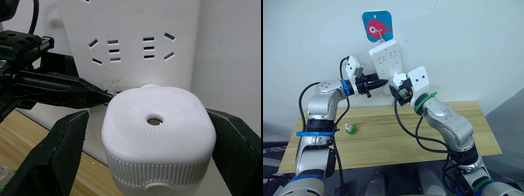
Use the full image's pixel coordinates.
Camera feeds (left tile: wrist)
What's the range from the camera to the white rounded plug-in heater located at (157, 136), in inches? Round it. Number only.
3
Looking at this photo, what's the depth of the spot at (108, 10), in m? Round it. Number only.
0.10
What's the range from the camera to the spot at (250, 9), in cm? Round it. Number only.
11
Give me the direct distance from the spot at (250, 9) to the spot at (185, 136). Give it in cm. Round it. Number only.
11
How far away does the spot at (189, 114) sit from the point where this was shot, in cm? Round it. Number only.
8
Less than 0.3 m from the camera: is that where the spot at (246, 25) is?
yep
